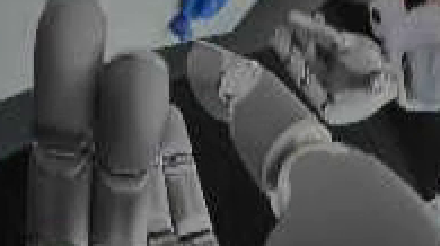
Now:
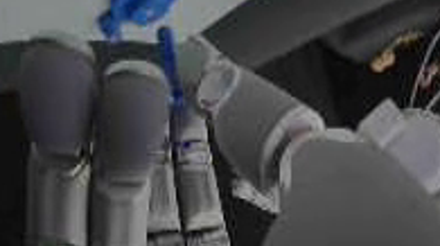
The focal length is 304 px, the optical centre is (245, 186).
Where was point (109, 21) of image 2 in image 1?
[181, 23]
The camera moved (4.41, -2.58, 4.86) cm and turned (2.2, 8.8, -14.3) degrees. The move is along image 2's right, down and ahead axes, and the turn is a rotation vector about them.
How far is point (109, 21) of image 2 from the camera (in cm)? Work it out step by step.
In image 1: (181, 23)
Lens distortion: too large to triangulate
Estimated depth ≈ 23.3 cm
